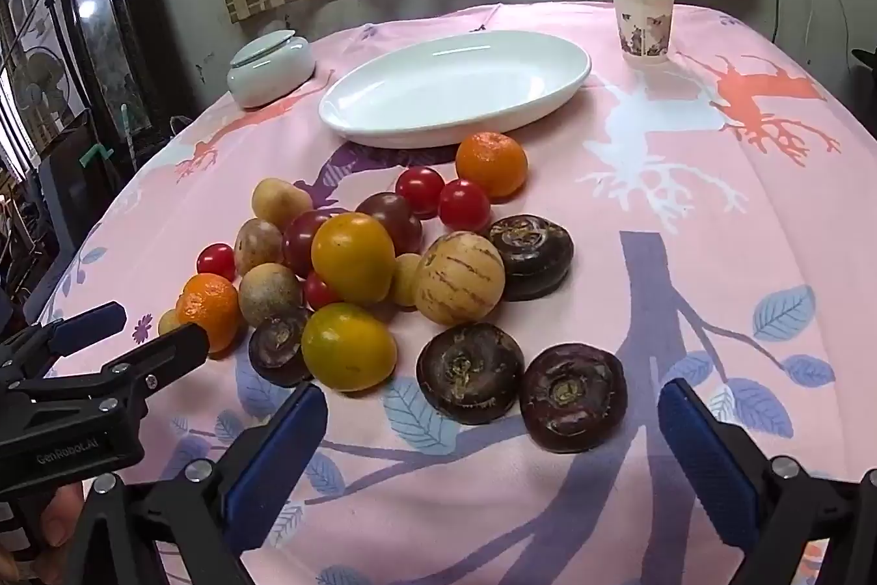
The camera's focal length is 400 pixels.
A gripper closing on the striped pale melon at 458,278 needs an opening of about 4 centimeters.
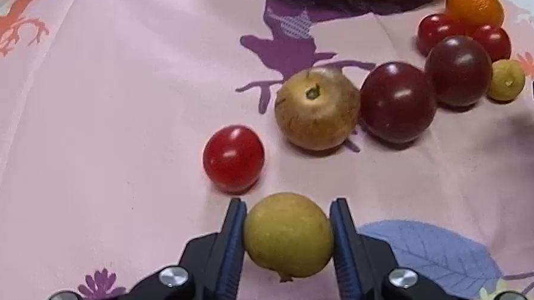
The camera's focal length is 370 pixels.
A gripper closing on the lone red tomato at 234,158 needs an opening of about 3 centimeters.
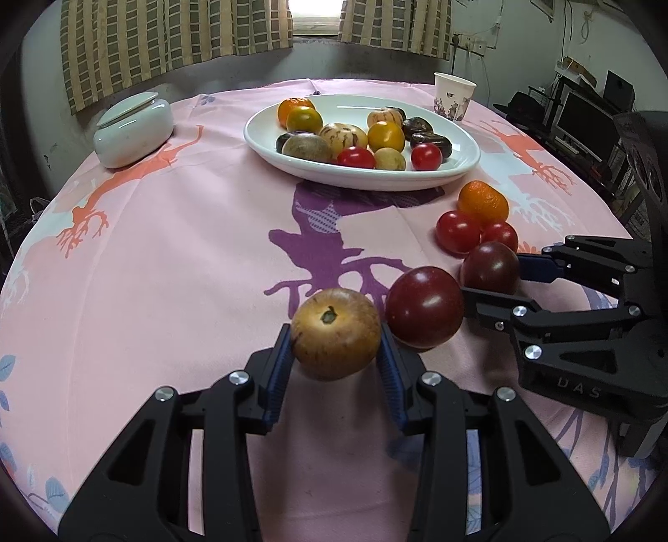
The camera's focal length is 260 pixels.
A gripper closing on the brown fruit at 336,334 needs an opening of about 4 centimeters.
